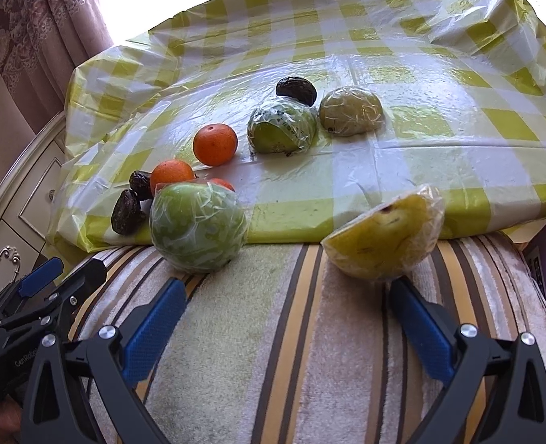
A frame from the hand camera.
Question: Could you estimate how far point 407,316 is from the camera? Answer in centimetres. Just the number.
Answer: 8.6

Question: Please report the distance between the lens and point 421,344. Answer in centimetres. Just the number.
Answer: 7.3

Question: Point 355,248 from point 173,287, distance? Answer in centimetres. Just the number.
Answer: 8.2

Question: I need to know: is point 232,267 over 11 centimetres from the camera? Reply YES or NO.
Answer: YES

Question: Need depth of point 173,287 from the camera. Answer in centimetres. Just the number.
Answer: 10.6

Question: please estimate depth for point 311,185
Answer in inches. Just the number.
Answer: 6.8

